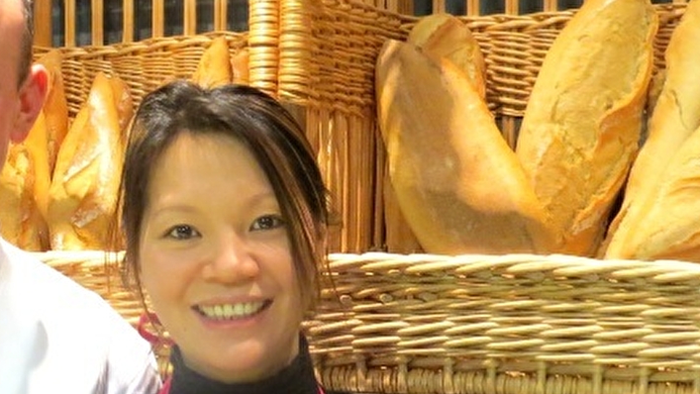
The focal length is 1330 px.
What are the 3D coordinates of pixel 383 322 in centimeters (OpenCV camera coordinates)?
(4, 15, 163)

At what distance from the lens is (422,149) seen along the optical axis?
69.4 inches

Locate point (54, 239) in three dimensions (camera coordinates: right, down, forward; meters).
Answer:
(-0.42, 0.06, 1.89)

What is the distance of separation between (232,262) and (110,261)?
657 mm

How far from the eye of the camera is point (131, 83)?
2295mm

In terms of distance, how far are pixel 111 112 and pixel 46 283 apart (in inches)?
24.4

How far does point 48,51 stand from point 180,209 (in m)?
1.24

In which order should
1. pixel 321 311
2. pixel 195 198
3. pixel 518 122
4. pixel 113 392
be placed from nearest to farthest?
pixel 195 198
pixel 113 392
pixel 321 311
pixel 518 122

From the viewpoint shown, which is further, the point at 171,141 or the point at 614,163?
the point at 614,163

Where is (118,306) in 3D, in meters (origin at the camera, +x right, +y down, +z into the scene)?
(-0.30, 0.14, 1.73)

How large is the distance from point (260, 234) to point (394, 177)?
660 mm

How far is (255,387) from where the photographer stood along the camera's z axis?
45.2 inches

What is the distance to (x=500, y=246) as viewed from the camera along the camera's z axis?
168 cm

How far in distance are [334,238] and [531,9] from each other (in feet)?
2.14

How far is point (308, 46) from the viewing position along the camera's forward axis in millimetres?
1710

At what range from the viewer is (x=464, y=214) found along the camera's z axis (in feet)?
5.56

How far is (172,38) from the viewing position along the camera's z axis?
7.37 feet

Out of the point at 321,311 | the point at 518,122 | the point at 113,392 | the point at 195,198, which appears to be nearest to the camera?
the point at 195,198

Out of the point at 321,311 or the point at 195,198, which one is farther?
the point at 321,311

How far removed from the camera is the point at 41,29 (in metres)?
2.36

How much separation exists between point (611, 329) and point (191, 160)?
0.62 metres

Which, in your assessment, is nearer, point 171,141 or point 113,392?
point 171,141

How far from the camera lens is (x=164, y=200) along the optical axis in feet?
3.68
